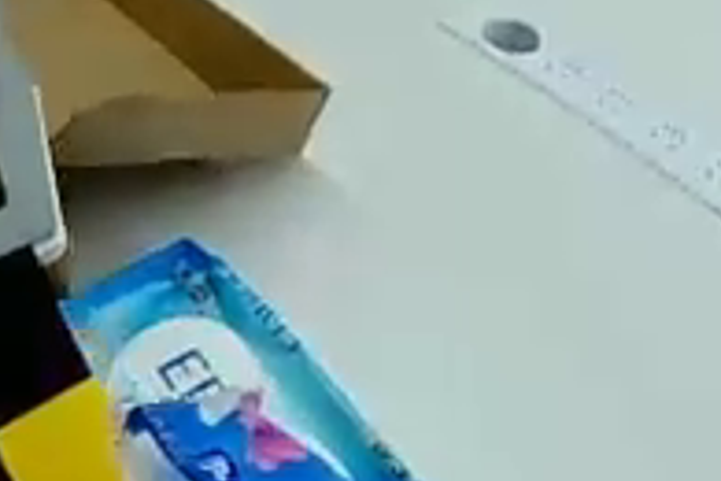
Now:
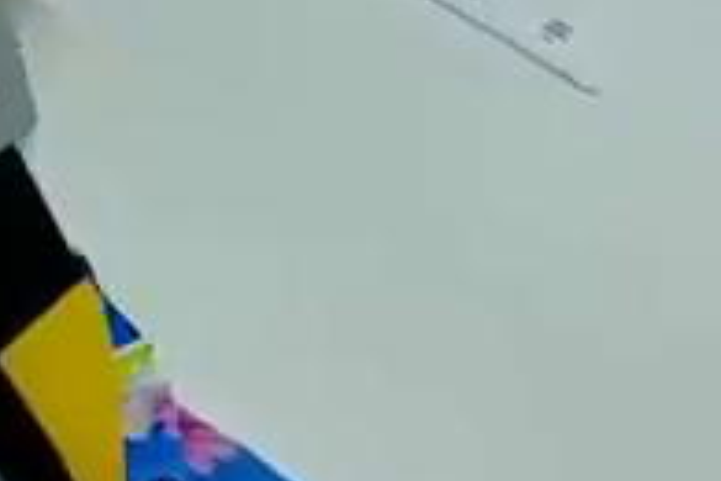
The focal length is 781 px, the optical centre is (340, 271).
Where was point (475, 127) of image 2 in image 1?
[717, 326]
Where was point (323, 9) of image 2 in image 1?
[581, 196]
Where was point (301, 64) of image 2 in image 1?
[569, 261]
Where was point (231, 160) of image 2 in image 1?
[517, 366]
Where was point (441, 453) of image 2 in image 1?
out of view
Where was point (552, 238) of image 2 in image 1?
out of view
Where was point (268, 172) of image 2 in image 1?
[549, 377]
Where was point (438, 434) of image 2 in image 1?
out of view
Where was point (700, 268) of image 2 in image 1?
out of view
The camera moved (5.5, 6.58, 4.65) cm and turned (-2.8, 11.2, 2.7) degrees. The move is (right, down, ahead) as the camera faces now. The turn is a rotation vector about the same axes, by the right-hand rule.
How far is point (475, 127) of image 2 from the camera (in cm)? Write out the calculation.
Match in image 1: (717, 326)
Lens distortion: too large to triangulate
Estimated depth ≈ 33.8 cm
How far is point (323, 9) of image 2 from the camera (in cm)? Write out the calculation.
Match in image 1: (581, 196)
Lens distortion: too large to triangulate
Estimated depth ≈ 37.5 cm
